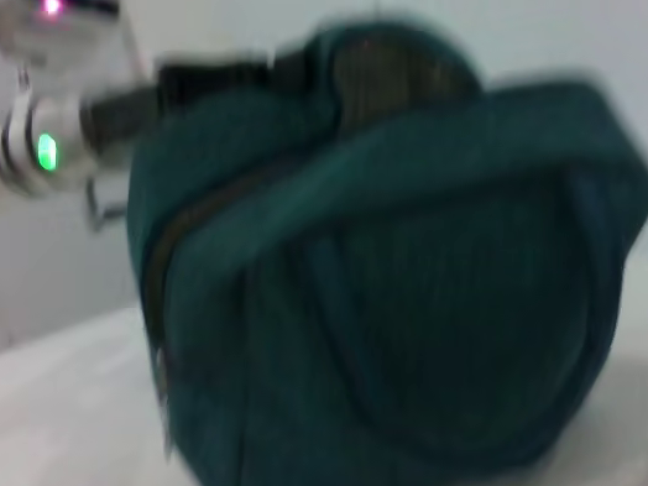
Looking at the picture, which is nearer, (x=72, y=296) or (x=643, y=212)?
(x=643, y=212)

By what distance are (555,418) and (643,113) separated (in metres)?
0.298

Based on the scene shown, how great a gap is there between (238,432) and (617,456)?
19.8 centimetres

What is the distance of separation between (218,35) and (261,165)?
772 mm

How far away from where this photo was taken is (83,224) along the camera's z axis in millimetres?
1497

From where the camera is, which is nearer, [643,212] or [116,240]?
[643,212]

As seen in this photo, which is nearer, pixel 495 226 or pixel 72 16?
pixel 495 226

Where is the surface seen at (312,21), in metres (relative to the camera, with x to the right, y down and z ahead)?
(-0.013, -0.247, 0.843)

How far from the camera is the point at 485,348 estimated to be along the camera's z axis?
32.5 cm

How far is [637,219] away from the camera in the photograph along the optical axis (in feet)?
1.050

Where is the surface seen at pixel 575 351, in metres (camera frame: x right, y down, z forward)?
(0.113, 0.049, 0.333)

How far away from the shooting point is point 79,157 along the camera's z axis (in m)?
0.462

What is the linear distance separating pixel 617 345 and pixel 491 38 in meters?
0.282

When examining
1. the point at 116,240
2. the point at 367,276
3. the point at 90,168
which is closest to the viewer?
the point at 367,276

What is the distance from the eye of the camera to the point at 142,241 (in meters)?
0.348

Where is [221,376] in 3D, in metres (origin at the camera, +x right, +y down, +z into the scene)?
(-0.045, 0.060, 0.335)

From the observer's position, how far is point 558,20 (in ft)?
1.893

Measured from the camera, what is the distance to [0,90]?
4.428 ft

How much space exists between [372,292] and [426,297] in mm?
24

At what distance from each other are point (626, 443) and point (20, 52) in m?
0.425

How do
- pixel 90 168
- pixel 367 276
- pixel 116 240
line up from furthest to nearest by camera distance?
pixel 116 240 → pixel 90 168 → pixel 367 276

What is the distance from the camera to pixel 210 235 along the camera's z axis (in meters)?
0.321

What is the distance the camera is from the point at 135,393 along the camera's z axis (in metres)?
0.597
